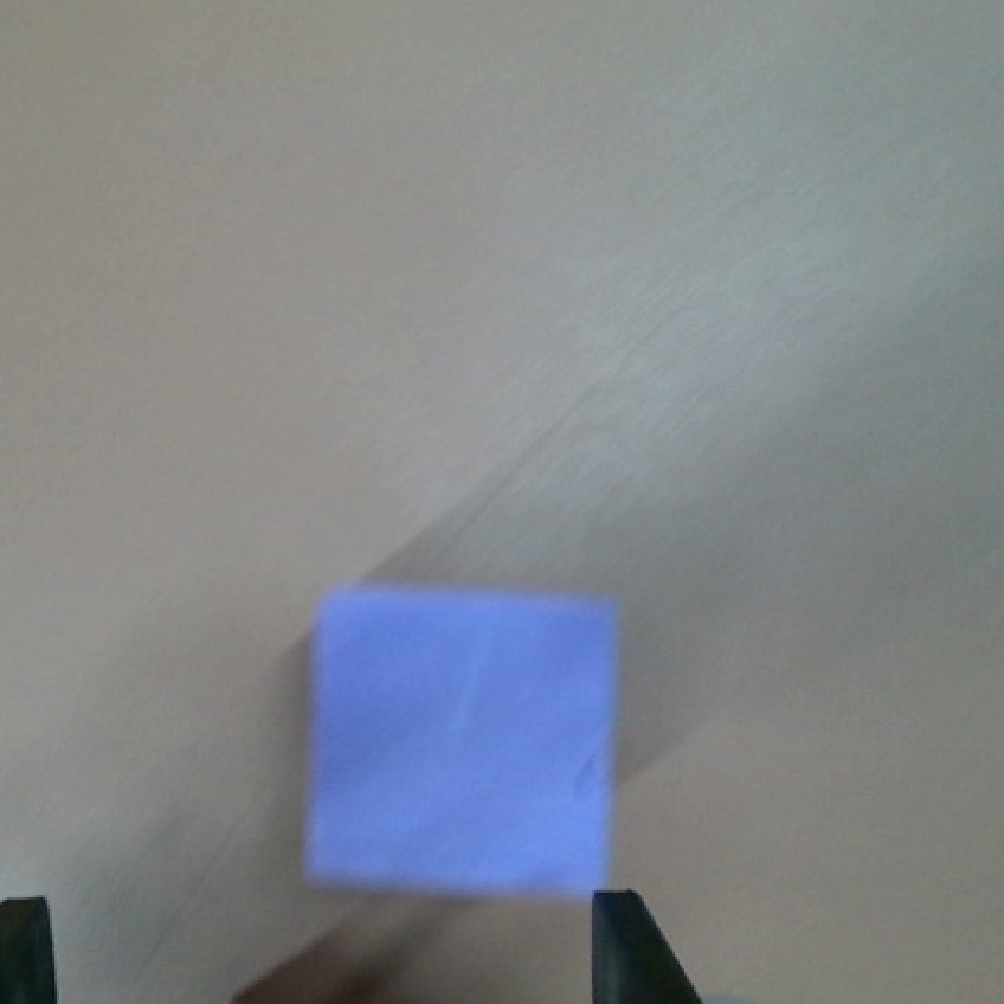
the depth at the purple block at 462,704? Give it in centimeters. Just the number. 18.4
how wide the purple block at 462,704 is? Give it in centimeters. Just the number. 6.0
